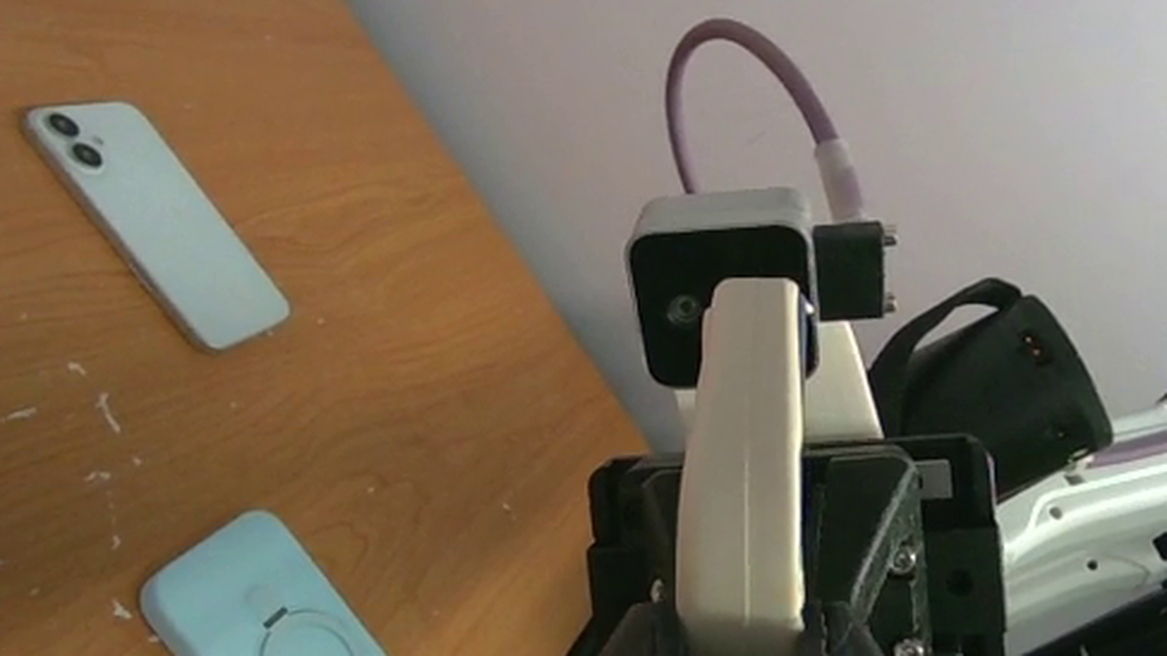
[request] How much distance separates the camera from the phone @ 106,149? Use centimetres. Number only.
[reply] 47.7
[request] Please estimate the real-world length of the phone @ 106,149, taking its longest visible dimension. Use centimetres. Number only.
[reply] 14.4
